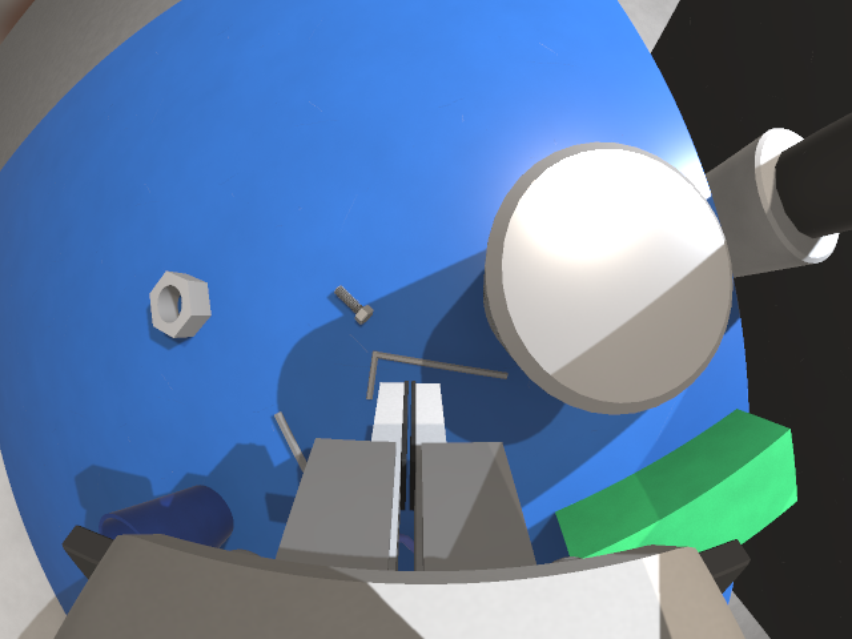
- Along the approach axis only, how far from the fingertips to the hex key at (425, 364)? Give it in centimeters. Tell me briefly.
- About 9.2 centimeters along the axis.
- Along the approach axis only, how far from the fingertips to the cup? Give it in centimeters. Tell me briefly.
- About 3.7 centimeters along the axis.
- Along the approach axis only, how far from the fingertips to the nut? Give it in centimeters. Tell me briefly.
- About 12.8 centimeters along the axis.
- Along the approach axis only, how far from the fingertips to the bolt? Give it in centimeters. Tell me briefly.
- About 10.6 centimeters along the axis.
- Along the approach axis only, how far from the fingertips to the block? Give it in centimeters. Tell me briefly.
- About 0.9 centimeters along the axis.
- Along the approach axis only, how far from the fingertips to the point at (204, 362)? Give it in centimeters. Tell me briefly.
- About 11.7 centimeters along the axis.
